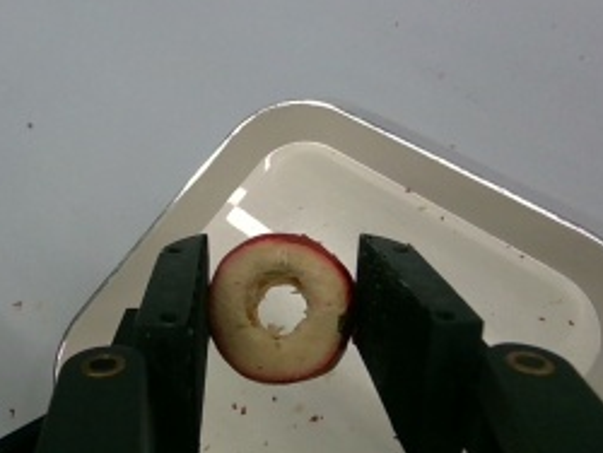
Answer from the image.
The camera sees the red cored fruit slice at pixel (276, 261) at a depth of eighty-five millimetres.
From the image, the width of the red cored fruit slice at pixel (276, 261) is estimated at twenty-two millimetres.
